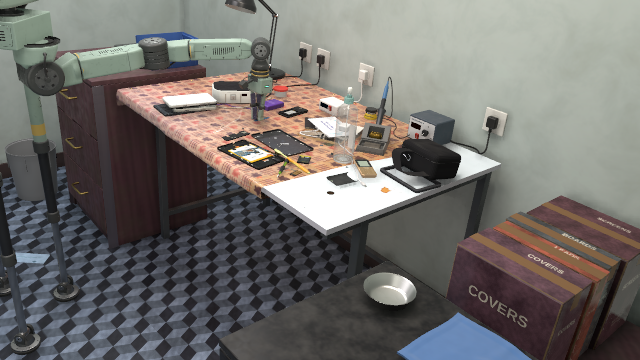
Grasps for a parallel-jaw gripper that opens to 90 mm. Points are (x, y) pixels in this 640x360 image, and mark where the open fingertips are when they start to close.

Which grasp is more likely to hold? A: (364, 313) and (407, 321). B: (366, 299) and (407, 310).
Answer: B

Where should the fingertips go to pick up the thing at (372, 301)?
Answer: [[365, 304], [407, 310]]

